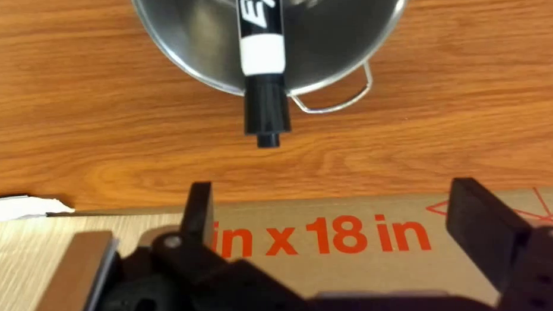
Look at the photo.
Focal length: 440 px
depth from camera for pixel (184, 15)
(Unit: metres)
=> 0.197 m
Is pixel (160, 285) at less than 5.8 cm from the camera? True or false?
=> false
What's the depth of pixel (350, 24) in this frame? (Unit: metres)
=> 0.178 m
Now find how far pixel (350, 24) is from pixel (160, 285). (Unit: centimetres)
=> 12.7 cm
